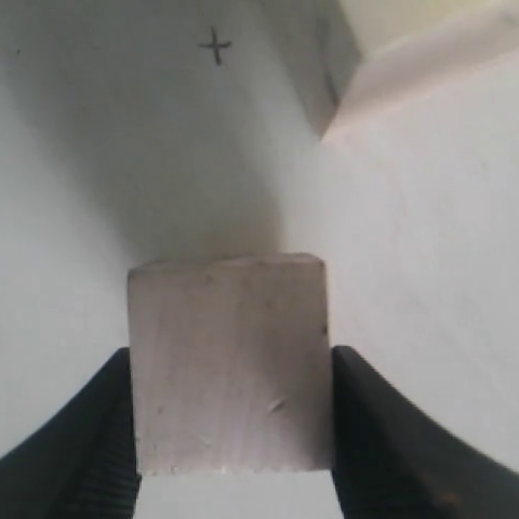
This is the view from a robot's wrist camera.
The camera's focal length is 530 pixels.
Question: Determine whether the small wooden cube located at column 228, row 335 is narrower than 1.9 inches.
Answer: yes

